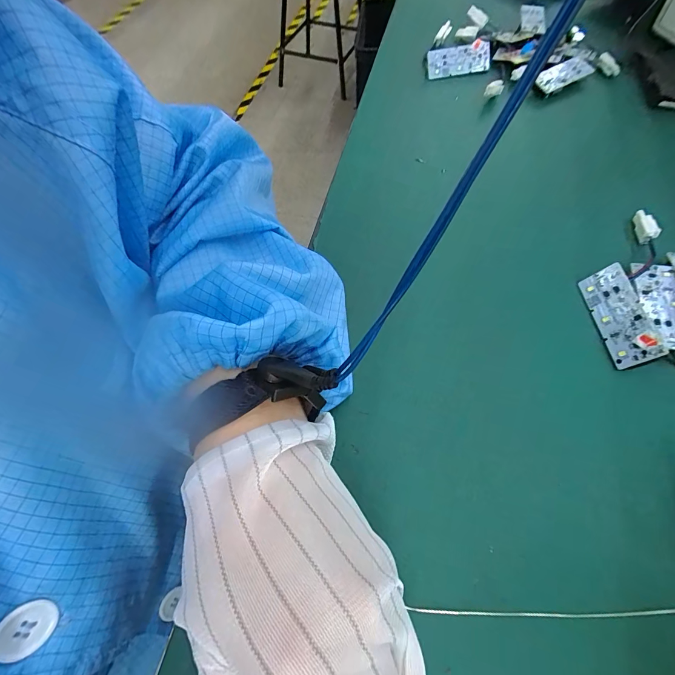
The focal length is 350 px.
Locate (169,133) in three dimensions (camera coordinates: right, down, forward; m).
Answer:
(-0.094, -0.114, 0.194)

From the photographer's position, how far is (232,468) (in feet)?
0.422

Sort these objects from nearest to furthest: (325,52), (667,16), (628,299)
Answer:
(628,299)
(667,16)
(325,52)

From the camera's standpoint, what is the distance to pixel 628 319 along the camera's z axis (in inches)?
8.10

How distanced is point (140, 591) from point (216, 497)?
0.111m

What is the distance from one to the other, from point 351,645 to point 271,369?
9.4cm

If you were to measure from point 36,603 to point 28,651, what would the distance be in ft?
0.056

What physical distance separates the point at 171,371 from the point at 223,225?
3.71 inches

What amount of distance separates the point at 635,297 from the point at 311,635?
241 millimetres

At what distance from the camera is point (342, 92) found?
177.3 cm

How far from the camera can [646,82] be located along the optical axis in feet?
1.118

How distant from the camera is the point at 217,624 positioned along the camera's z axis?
0.338ft

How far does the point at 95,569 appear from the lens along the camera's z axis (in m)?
0.151

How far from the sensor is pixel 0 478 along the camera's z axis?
0.125 meters

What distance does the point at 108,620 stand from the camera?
0.159 m

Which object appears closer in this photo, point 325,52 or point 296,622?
point 296,622

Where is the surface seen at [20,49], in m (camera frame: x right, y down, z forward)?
(-0.109, -0.099, 0.119)

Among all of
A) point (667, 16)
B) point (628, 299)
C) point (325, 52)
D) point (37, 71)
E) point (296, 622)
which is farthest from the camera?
point (325, 52)

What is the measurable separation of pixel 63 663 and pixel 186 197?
238mm

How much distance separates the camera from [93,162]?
13.2 centimetres

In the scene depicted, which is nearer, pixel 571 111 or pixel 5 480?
pixel 5 480

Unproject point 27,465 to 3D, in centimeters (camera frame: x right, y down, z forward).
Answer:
(-11.6, 4.8, 13.0)

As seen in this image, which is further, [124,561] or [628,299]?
[628,299]
